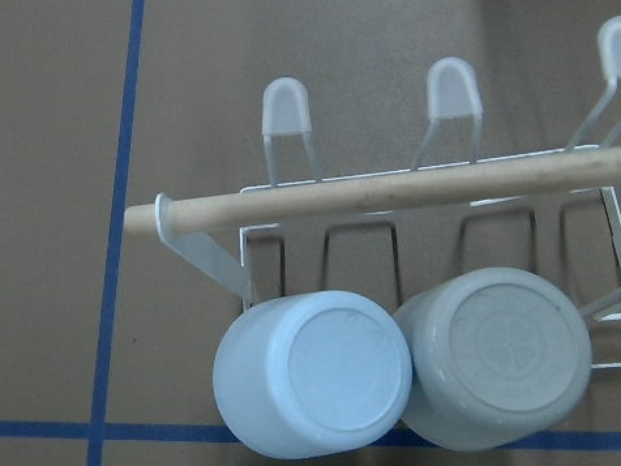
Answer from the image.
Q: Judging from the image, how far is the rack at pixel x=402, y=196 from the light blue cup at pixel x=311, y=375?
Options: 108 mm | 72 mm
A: 72 mm
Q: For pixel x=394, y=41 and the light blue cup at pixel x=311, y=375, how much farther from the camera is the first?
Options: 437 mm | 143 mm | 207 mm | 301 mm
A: 207 mm
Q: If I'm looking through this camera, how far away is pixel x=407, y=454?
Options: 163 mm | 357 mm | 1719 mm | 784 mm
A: 357 mm
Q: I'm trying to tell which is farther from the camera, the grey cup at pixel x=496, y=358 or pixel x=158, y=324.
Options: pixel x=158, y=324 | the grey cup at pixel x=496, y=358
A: pixel x=158, y=324
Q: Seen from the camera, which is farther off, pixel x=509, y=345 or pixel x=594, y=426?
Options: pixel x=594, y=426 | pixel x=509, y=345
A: pixel x=594, y=426
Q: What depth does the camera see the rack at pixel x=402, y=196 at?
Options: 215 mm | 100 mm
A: 215 mm
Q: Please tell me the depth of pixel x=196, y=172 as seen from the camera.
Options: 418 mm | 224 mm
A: 418 mm
